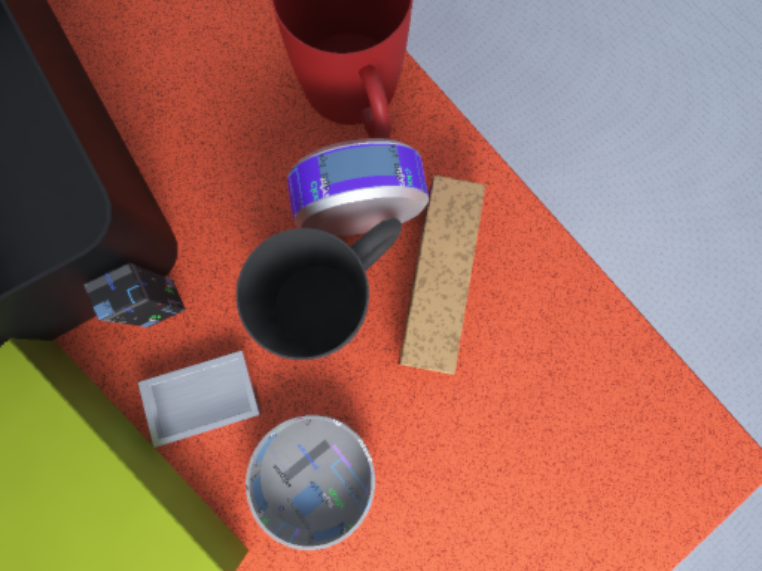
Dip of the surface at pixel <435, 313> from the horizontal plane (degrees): 0 degrees
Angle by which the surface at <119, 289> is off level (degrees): 0 degrees
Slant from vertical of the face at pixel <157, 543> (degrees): 90 degrees
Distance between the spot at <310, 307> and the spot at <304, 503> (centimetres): 12.8 cm
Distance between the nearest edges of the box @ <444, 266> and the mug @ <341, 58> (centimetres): 3.7 cm
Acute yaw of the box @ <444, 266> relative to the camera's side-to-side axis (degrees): 79 degrees
